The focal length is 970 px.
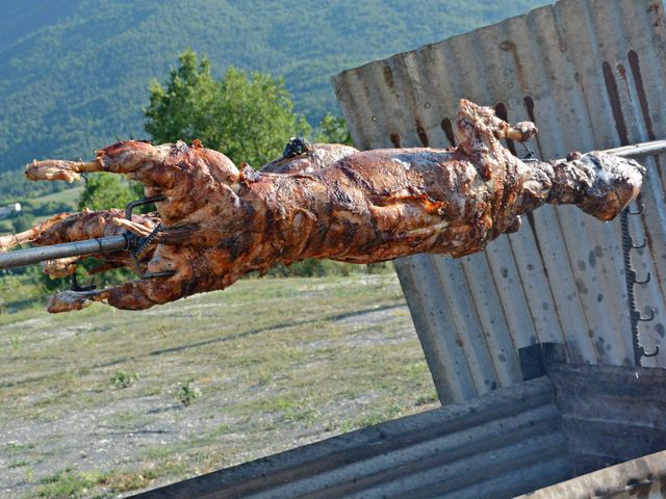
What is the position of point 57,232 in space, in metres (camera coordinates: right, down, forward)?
(-1.14, -0.07, 4.03)

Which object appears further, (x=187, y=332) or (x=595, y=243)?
(x=187, y=332)

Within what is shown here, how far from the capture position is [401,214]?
155 inches

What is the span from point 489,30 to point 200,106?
48036mm

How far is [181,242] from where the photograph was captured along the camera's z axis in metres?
3.36

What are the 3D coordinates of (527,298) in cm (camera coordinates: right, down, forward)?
(116, 30, 581)

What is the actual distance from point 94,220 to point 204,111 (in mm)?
49808

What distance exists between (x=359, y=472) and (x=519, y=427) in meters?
1.07

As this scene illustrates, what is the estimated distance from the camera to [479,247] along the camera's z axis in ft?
14.3

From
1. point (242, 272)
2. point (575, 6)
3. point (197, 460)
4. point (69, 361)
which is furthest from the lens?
point (69, 361)

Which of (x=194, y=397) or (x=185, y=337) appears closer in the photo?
(x=194, y=397)

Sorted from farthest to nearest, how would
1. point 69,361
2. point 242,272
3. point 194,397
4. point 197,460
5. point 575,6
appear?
point 69,361
point 194,397
point 197,460
point 575,6
point 242,272

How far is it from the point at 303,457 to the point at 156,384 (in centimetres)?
645

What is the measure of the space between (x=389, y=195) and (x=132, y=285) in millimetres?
1159

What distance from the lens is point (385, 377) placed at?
31.0 ft

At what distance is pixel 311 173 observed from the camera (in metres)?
3.83

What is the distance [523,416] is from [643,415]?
64 centimetres

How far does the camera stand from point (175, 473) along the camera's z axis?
7.25 meters

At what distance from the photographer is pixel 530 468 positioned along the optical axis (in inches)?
209

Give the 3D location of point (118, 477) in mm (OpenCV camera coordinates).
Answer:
(-1607, 1708, 7266)

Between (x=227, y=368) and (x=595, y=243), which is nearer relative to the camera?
(x=595, y=243)

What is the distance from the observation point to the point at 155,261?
11.0 ft

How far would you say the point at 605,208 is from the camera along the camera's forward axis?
4.78 m
